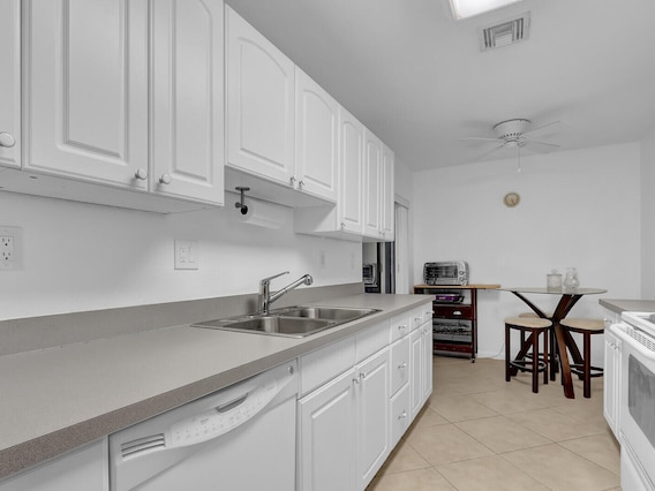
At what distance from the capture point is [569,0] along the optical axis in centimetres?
184

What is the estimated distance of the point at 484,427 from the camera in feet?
9.06

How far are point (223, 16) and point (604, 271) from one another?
4616 mm

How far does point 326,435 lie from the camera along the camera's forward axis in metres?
1.45

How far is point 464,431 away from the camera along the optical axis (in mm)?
2676

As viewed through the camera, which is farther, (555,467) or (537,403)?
(537,403)

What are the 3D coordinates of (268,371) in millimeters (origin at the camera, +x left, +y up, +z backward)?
(177, -372, -1128)

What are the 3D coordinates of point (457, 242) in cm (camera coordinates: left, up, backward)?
(-165, 4, -500)

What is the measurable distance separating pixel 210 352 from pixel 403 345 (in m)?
1.55

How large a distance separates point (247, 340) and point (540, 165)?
4452 millimetres

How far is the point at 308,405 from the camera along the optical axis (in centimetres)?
133

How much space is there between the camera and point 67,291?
3.82ft

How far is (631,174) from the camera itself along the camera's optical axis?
13.8 ft

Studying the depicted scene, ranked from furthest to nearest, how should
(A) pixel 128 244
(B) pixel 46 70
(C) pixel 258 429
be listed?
(A) pixel 128 244 > (C) pixel 258 429 > (B) pixel 46 70

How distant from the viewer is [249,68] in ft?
4.97

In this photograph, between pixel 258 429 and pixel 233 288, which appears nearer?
pixel 258 429

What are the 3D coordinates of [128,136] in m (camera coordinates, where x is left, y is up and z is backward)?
(0.56, 0.30, -1.05)

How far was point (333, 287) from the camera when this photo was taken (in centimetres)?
290

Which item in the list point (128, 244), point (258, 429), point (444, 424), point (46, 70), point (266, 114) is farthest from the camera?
point (444, 424)

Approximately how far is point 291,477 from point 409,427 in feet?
5.51

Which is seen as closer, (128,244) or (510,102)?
(128,244)

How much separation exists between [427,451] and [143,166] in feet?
7.47

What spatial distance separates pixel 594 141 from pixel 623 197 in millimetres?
717
